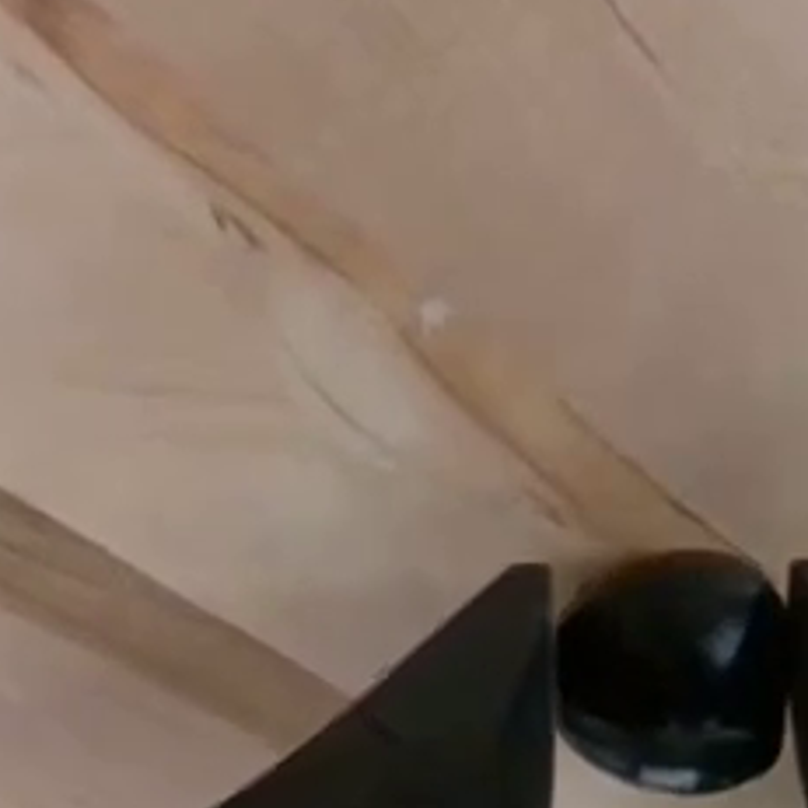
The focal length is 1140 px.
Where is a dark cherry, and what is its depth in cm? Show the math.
Pixel: (676, 645)
Opposite edges: (675, 554), (675, 792)
Apparent size = 792 - 554 = 238 px
Real size ≈ 2.4 cm
Depth = focal length · real size / apparent size = 1140 · 2.4 / 238 = 11.5 cm
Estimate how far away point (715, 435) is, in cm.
11.8
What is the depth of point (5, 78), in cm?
9.0
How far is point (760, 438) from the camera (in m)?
0.119
